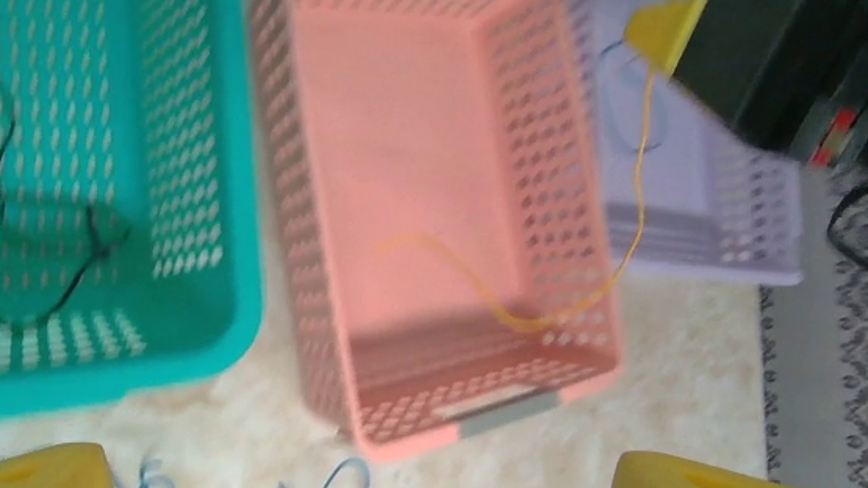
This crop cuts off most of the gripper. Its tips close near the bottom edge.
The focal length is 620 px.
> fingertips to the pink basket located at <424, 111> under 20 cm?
no
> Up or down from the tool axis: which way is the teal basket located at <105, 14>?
up
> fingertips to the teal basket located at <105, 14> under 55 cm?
yes
